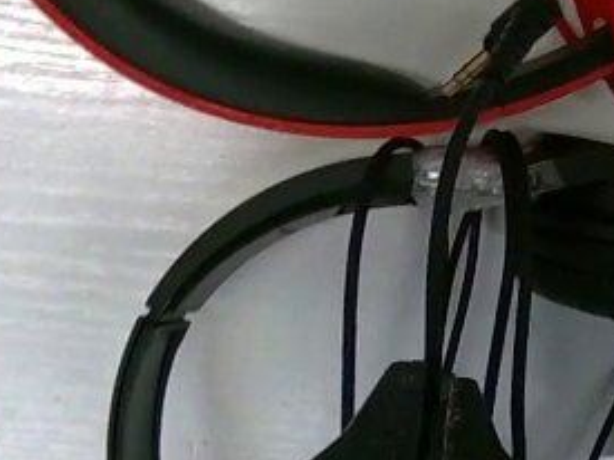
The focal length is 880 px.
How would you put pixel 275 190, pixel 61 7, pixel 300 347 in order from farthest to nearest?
pixel 300 347
pixel 275 190
pixel 61 7

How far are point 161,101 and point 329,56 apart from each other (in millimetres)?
42

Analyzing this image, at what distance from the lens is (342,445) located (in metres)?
0.105

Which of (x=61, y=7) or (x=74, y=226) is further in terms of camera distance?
(x=74, y=226)

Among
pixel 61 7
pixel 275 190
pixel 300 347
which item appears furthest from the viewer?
pixel 300 347

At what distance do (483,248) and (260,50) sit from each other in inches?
3.06

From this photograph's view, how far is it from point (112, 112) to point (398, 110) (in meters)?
0.076

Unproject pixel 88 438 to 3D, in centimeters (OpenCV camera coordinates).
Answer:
(-5.6, 5.5, 23.9)

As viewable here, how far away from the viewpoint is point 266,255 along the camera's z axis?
0.754 ft

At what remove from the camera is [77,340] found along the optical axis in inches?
9.24

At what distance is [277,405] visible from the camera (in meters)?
0.237

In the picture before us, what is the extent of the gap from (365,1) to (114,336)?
105 millimetres

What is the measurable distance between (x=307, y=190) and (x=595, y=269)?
0.226ft

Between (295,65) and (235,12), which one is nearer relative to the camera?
(295,65)

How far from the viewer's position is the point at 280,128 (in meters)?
0.187

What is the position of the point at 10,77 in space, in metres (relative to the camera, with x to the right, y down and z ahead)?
(-0.068, -0.035, 0.224)

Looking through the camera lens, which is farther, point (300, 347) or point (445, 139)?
point (300, 347)

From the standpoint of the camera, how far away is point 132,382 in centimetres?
22.3

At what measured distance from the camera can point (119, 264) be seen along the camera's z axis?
0.758 ft

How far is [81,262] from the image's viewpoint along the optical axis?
23.1 cm

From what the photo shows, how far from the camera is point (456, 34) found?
21.8cm

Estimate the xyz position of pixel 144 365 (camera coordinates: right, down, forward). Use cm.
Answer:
(-3.9, 3.3, 22.3)

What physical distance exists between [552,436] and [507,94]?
0.106 metres
